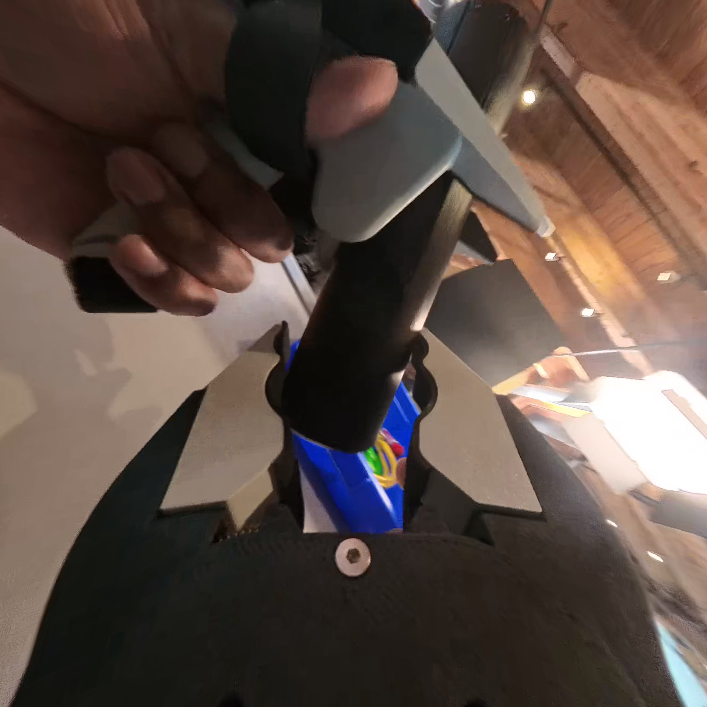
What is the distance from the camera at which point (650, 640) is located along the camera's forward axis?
4.5 cm

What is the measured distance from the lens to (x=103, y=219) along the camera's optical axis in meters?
0.096

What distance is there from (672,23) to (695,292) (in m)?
1.957

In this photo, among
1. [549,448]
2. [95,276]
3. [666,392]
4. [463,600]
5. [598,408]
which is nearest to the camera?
[463,600]

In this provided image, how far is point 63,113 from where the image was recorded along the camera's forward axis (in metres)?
0.083

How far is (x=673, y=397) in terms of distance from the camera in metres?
0.449

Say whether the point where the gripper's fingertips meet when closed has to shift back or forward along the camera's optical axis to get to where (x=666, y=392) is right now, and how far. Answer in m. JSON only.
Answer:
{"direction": "forward", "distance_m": 0.294}

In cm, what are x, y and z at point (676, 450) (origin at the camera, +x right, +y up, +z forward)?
(57.5, -17.4, 52.9)

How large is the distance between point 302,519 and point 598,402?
0.741m

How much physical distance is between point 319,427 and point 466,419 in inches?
1.96

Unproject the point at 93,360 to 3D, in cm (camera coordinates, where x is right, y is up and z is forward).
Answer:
(-12.4, -0.3, 14.1)

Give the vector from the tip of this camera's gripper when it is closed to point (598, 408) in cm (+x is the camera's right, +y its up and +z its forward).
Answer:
(57.0, -14.2, 53.6)

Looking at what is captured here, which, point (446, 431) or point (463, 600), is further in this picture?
point (446, 431)

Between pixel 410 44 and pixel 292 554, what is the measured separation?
12.4cm

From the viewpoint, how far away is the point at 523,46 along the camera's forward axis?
0.355ft

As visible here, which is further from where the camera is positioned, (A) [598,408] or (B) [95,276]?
(A) [598,408]

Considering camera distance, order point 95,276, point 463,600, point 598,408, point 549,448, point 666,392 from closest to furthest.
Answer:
point 463,600, point 549,448, point 95,276, point 666,392, point 598,408

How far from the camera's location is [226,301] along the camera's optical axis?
30.6cm

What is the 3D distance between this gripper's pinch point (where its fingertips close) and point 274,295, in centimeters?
35.0

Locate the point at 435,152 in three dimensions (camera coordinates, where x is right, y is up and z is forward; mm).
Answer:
(25, 61, 90)

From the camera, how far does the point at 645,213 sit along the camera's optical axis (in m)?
2.608

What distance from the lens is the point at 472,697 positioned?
0.038m

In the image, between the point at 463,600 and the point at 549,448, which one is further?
the point at 549,448

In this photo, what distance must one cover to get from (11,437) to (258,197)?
11.7 cm

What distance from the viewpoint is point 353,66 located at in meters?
0.077

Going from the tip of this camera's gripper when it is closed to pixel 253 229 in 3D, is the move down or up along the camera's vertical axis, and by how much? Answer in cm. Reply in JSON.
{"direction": "up", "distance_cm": 3.0}

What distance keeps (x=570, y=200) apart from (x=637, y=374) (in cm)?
226.7
